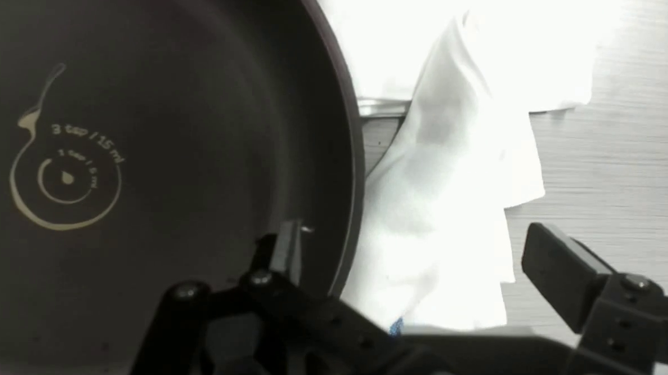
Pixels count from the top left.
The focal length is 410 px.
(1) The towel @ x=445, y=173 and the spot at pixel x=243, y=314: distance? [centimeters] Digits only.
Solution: 16.6
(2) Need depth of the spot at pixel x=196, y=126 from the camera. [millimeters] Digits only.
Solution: 247
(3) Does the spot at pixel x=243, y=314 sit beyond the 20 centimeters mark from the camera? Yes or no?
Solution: No.
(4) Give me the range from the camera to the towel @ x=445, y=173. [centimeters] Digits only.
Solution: 24.3
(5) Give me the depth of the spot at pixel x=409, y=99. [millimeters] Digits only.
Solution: 251
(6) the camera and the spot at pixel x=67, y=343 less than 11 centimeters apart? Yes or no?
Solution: No.
